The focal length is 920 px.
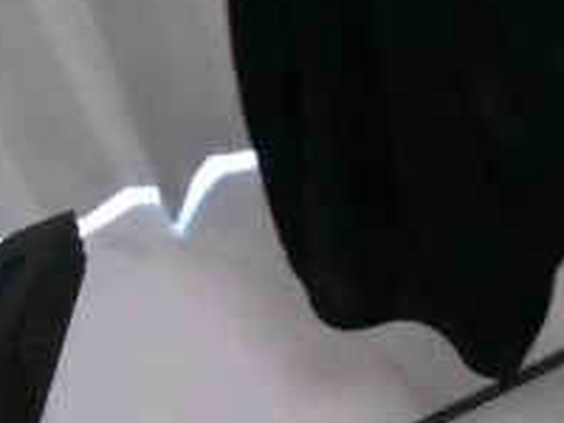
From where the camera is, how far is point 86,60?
51.84 inches

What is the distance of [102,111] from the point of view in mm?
1390

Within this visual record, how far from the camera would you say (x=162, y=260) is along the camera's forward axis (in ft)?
4.71

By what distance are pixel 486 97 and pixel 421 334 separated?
28.24 inches

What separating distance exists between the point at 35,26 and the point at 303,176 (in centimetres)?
61.4

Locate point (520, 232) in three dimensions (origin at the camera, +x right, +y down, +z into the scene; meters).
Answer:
(0.181, 0.016, 0.682)

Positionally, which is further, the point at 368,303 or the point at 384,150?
the point at 368,303

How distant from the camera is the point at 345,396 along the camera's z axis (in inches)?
48.56

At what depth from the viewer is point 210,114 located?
1441 millimetres

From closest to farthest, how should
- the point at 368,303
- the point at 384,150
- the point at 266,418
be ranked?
the point at 384,150, the point at 368,303, the point at 266,418

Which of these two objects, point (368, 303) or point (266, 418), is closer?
point (368, 303)

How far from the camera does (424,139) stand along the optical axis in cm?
65.9

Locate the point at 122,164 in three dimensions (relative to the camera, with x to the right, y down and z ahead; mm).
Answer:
(-245, -71, 1470)

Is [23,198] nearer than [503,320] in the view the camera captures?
No

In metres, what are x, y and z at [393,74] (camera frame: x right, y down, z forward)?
(0.078, -0.093, 0.631)

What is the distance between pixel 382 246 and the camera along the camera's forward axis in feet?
2.62

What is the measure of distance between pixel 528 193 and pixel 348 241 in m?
0.21

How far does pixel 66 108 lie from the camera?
1368mm

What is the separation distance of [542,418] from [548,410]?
0.01 m

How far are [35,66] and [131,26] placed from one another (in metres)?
0.14

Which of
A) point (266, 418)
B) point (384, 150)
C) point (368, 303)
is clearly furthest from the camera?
point (266, 418)

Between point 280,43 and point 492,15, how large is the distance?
20.2 cm

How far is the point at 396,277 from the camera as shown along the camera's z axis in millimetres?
824
